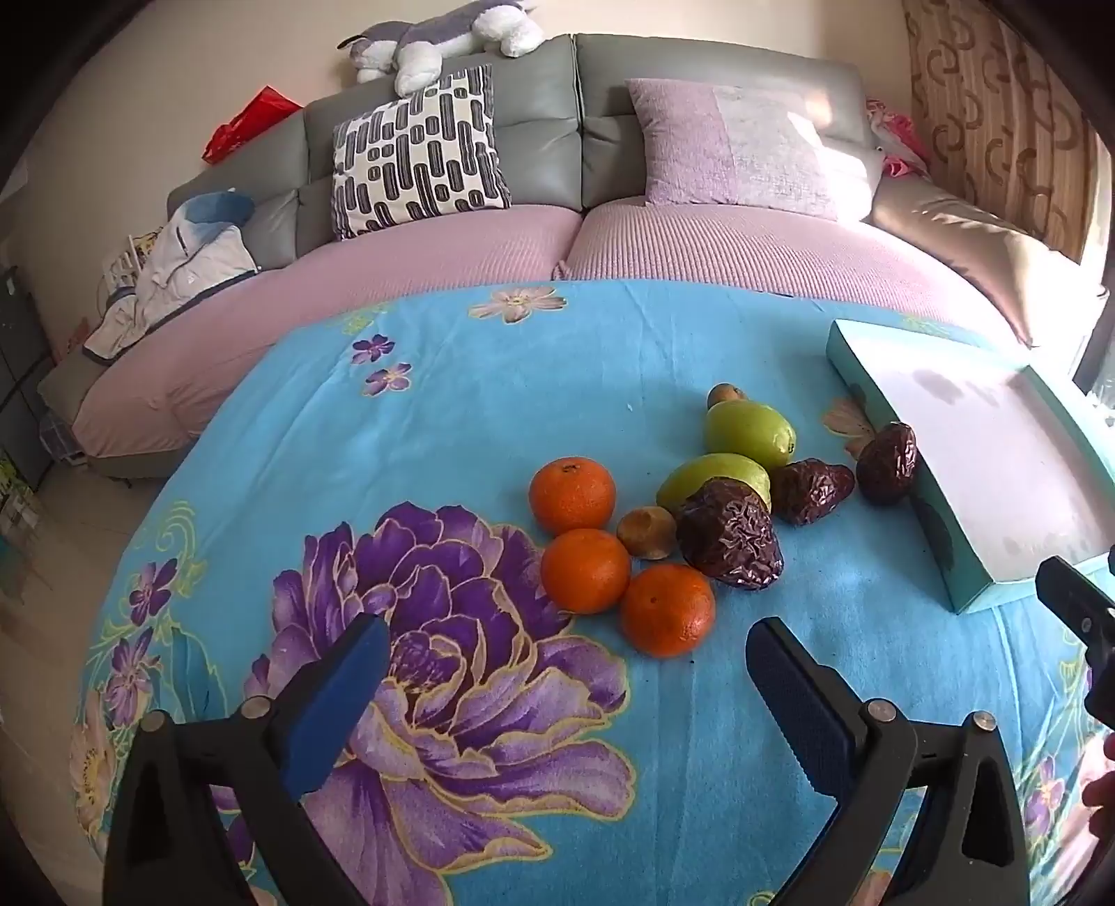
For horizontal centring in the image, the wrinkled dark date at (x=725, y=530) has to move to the left.
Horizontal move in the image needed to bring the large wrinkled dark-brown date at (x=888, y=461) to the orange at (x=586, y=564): left.
